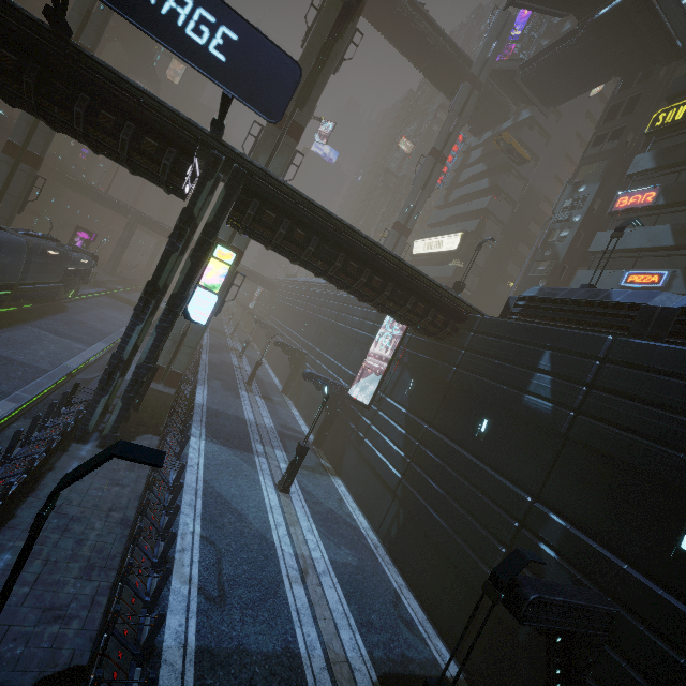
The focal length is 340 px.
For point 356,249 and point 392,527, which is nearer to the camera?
point 356,249

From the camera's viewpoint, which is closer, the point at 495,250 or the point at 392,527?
the point at 392,527

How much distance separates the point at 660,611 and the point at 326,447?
19.0 m

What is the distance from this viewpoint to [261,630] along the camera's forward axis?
9.11m

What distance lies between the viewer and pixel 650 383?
32.3 ft

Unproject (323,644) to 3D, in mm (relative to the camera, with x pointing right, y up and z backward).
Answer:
(-556, -8467, -9625)

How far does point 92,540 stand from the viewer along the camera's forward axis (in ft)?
30.5

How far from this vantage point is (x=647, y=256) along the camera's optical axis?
21.0 meters

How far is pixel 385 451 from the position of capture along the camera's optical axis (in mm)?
18641

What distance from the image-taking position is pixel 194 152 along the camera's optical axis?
12008 millimetres

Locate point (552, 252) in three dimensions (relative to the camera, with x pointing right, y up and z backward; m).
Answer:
(17.55, 7.59, -28.73)

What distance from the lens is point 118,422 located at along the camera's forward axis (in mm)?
13250

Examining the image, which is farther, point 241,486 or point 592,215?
point 592,215

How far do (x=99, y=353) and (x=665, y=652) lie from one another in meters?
29.8

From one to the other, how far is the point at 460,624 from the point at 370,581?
334 cm

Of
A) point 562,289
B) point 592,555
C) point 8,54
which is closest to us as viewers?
point 592,555

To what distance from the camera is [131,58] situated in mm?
65750

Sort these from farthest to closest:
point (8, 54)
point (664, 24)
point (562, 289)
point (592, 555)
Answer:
point (664, 24) → point (562, 289) → point (8, 54) → point (592, 555)

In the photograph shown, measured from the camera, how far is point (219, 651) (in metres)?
8.11

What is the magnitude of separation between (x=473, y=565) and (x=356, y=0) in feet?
90.9

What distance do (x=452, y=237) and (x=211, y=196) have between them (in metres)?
33.7

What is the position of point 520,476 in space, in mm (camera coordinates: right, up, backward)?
(6267, -4714, -12117)

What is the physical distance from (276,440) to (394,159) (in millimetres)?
72211
